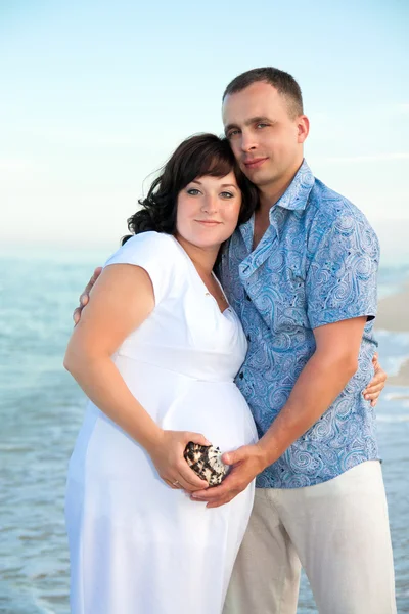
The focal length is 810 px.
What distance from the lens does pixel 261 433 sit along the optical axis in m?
2.68

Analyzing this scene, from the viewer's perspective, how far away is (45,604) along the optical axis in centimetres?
389

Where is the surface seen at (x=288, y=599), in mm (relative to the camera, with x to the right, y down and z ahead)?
(305, 1054, 2910)

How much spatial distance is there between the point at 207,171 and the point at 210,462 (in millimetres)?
970

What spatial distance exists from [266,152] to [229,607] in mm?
1620

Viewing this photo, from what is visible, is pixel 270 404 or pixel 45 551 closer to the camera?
pixel 270 404

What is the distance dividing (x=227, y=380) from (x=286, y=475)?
0.38 meters

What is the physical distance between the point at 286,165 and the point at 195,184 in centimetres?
32

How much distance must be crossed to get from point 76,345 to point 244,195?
2.72 ft

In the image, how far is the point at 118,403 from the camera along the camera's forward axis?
2.37 meters

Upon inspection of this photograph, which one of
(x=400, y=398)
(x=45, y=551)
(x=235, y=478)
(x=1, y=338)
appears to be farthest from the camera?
(x=1, y=338)

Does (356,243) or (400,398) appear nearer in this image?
(356,243)

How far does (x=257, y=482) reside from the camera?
9.10 ft

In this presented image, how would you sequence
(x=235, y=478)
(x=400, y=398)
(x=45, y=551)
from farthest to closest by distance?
1. (x=400, y=398)
2. (x=45, y=551)
3. (x=235, y=478)

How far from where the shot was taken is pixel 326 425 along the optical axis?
2.61m

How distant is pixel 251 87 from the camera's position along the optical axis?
9.12 ft

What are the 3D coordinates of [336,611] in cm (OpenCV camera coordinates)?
(43, 98, 260)

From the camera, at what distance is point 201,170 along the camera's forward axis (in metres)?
2.70

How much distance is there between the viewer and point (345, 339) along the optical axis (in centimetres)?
247

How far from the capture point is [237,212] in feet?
9.04

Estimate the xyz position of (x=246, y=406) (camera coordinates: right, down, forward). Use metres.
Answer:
(0.14, 0.33, 2.65)

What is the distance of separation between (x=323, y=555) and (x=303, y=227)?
1.07 m

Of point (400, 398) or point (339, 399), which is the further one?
point (400, 398)
